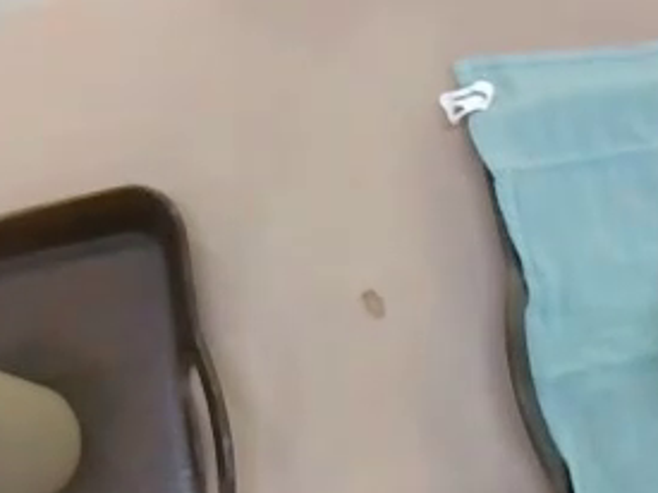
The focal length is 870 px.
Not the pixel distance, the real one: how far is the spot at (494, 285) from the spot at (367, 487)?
approx. 12.7 cm
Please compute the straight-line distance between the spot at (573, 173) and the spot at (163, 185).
approx. 22.6 cm
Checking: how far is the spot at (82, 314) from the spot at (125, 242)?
approx. 4.6 cm
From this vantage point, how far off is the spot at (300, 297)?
approx. 46.2 cm
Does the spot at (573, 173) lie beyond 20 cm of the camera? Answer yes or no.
yes
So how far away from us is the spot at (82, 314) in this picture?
approx. 46.0 cm
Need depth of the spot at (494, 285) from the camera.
approx. 46.0 cm
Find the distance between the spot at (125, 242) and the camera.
approx. 46.7 cm
